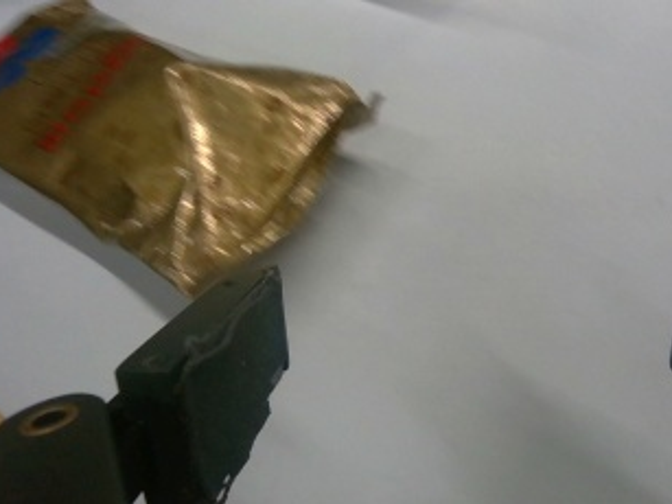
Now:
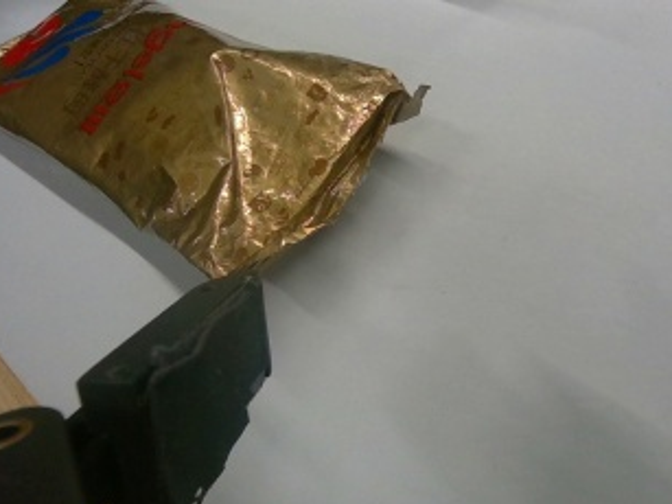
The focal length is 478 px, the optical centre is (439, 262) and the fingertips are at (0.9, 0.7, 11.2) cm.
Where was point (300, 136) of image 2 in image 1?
[260, 147]
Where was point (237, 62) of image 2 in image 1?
[195, 78]
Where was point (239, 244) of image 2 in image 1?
[204, 253]
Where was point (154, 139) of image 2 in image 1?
[114, 153]
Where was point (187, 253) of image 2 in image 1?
[151, 263]
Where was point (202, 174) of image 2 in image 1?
[164, 186]
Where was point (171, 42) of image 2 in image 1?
[129, 60]
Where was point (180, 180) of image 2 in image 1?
[142, 193]
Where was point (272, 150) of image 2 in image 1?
[233, 161]
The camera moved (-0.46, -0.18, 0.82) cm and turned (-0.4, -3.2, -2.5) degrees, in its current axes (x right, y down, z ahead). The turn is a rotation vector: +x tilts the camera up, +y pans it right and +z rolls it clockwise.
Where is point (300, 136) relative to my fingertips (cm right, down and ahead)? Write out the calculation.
Same point in image 1: (260, 147)
Lens distortion: small
Corrected for the turn = (260, 147) rotated by (0.4, 3.2, 2.5) degrees = (295, 139)
Parallax in x = 295 - 300 = -5 px, too small to triangulate
Estimated depth: about 13.9 cm
Right of the camera = (x - centre x) * depth / focal length = (300 - 439) * 13.9 / 478 = -4.0 cm
Down from the camera = (y - centre y) * depth / focal length = (136 - 262) * 13.9 / 478 = -3.7 cm
From the fingertips = (right, down, depth) - fingertips = (-4.0, -3.7, 13.9) - (0.9, 0.7, 11.2) = (-4.9, -4.4, 2.7) cm
Would closing now pinch that exact spot? no
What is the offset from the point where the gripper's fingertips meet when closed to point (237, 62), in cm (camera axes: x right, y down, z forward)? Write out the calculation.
Same point in image 1: (195, 78)
Lens distortion: small
Corrected for the turn = (195, 78) rotated by (0.4, 3.2, 2.5) degrees = (235, 69)
Parallax in y = 69 - 62 = 7 px, too small to triangulate
Estimated depth: about 14.5 cm
Right of the camera = (x - centre x) * depth / focal length = (237 - 439) * 14.5 / 478 = -6.1 cm
Down from the camera = (y - centre y) * depth / focal length = (62 - 262) * 14.5 / 478 = -6.1 cm
From the fingertips = (right, down, depth) - fingertips = (-6.1, -6.1, 14.5) - (0.9, 0.7, 11.2) = (-7.0, -6.8, 3.3) cm
Would closing now pinch that exact spot? no
